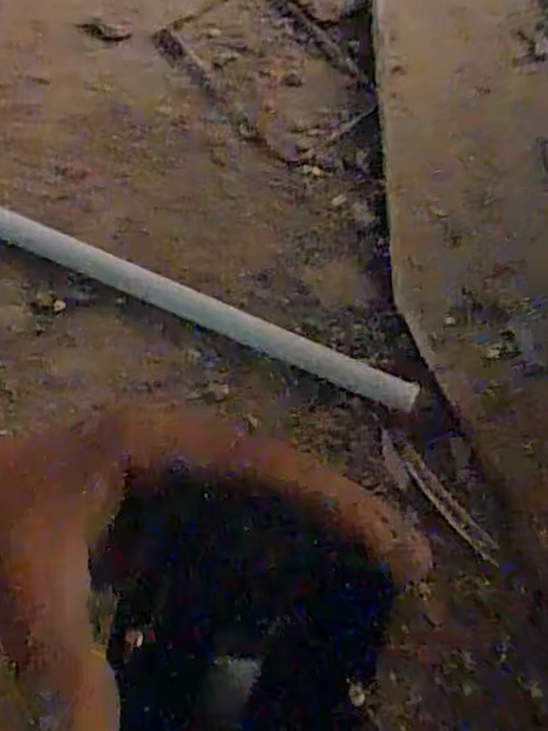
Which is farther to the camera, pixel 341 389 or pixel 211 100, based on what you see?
pixel 211 100

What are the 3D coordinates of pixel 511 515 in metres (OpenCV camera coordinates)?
(0.132, 0.083, 0.413)

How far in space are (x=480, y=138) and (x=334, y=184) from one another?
107 millimetres

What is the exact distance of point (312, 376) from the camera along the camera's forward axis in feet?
1.43

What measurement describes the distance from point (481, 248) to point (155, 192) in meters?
0.21

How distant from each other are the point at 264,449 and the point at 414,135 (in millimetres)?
240

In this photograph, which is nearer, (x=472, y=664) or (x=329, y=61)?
(x=472, y=664)

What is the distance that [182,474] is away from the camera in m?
0.42

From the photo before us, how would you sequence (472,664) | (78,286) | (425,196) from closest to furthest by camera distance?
(472,664) < (78,286) < (425,196)

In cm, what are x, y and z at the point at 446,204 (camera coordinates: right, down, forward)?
(11.3, -10.6, 48.3)

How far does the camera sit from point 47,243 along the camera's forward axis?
1.435ft

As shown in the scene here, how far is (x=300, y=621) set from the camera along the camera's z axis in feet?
1.35

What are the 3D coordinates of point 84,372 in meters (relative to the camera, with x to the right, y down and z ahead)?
(-0.112, 0.004, 0.427)

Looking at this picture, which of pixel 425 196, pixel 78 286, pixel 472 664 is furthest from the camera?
pixel 425 196

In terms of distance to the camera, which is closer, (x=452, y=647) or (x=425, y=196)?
(x=452, y=647)

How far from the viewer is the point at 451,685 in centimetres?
39.2

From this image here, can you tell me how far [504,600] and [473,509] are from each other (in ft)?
0.16

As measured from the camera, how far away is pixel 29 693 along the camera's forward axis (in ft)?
1.21

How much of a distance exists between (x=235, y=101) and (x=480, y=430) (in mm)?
278

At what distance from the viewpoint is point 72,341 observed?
429 millimetres

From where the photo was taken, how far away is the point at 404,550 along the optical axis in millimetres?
413

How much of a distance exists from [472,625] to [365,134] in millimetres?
319

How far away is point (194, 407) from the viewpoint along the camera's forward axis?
0.43 m
